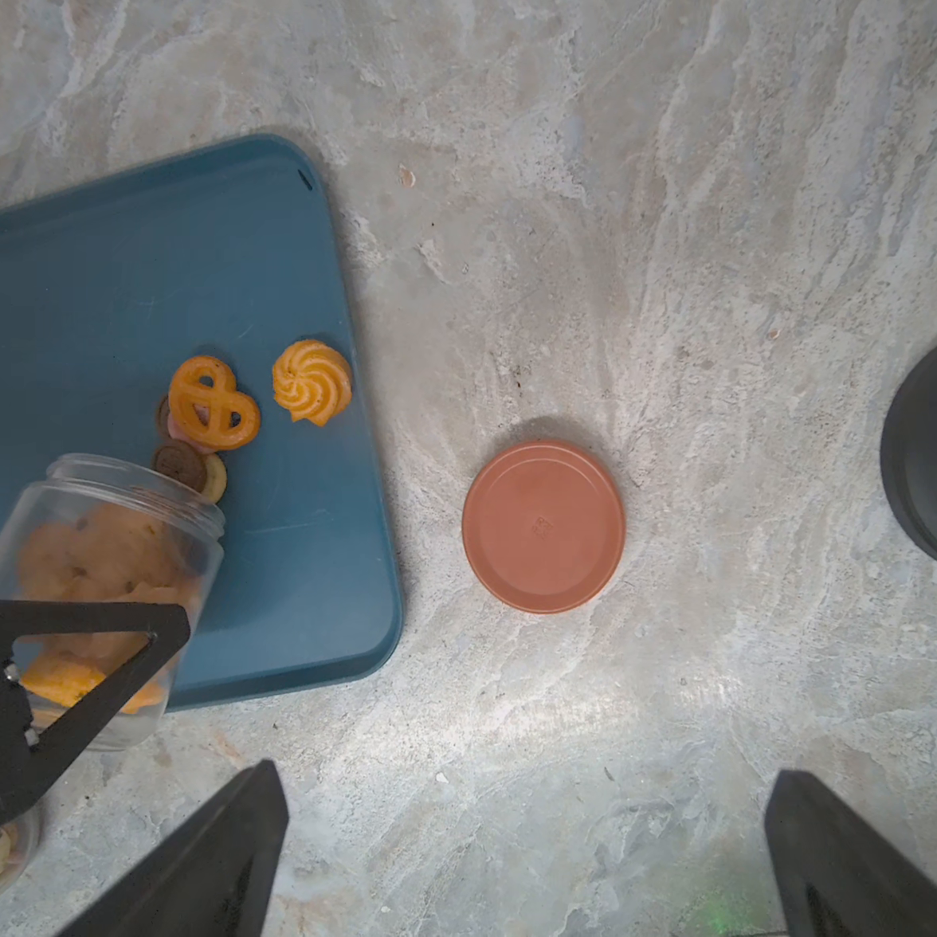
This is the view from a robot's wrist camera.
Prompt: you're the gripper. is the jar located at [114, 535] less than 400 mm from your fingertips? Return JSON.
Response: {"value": true}

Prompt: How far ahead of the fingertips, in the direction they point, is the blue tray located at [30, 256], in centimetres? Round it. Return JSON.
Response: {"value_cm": 26}

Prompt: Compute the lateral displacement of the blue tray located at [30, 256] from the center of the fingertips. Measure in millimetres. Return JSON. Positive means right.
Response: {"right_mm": -282}

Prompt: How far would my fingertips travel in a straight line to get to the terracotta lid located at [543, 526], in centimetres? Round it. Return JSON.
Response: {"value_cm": 18}

